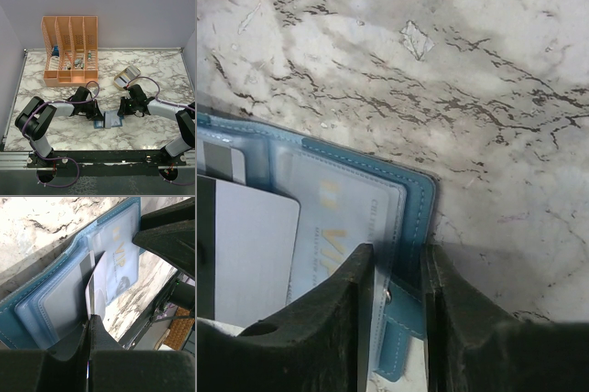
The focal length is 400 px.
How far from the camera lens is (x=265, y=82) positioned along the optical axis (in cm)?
16.1

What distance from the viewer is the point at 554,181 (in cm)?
12.1

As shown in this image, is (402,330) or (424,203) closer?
(424,203)

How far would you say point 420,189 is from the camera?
14.2cm

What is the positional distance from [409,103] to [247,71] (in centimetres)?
7.3

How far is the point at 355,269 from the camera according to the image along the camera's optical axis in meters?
0.115

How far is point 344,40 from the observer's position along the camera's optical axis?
0.455 feet

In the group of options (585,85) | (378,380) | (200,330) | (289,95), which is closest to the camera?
(200,330)

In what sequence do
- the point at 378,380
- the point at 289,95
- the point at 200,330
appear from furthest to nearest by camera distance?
1. the point at 378,380
2. the point at 289,95
3. the point at 200,330

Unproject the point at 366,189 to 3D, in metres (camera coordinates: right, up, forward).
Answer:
(-0.010, 0.002, 0.150)

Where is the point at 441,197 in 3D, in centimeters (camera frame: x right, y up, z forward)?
(1.8, -0.1, 14.1)

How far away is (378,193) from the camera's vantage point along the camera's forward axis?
0.486 ft

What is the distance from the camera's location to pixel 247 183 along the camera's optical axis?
171 mm

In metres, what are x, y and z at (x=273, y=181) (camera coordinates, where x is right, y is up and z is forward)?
(-0.050, 0.006, 0.171)

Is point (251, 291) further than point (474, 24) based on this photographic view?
Yes

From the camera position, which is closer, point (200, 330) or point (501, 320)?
point (200, 330)

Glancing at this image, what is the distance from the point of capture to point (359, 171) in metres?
0.150

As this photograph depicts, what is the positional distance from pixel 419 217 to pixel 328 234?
43 millimetres

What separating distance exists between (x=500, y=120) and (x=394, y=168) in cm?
4.2

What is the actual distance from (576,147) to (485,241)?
0.149 feet

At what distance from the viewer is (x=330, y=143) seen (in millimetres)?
157

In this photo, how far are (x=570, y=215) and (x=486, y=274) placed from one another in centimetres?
3.8

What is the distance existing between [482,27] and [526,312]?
0.322ft
